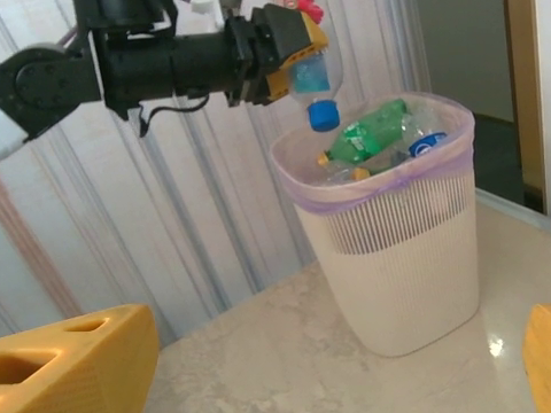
Sharing only one half of the picture, right or left, which half would mostly leave out the green bottle at pixel (378, 130)? Answer: left
If I flick the pale pink ribbed bin at pixel (390, 234) sideways toward whichever left-or-right border of the image is farthest, does it go left or right? Answer: left
Is the green bottle at pixel (378, 130) lost if only the right half of the frame is kept? Answer: no
